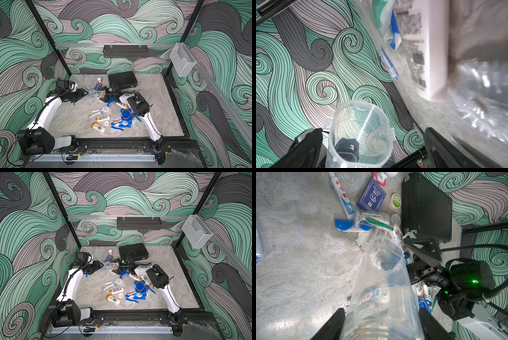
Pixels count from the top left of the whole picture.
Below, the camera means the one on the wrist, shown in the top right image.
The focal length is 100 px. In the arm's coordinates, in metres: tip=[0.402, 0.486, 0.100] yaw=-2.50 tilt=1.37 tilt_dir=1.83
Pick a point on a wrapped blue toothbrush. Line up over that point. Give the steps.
Wrapped blue toothbrush: at (389, 65)
Where the gripper would land: (462, 84)
Error right in the image ~ -0.037 m
Error up in the image ~ -0.238 m, ignoring height (the point only appears above the landing spot because of the viewpoint)
Image right, in the arm's axes = (cos(yaw), sin(yaw)) = (cos(-2.50), sin(-2.50)) = (-0.801, -0.598)
Image up, in the arm's axes = (-sin(yaw), cos(yaw)) = (0.598, -0.801)
Move = error right * image right + error up * image up = -0.037 * (-0.801, -0.598) + (-0.238) * (0.598, -0.801) = (-0.113, 0.213) m
Goal = tip + move = (0.402, 0.486) + (-0.113, 0.213) = (0.289, 0.699) m
Distance to move = sqrt((-0.113)**2 + 0.213**2) = 0.241 m
Lined up already (within 0.02 m)? 0.241 >= 0.02, so no
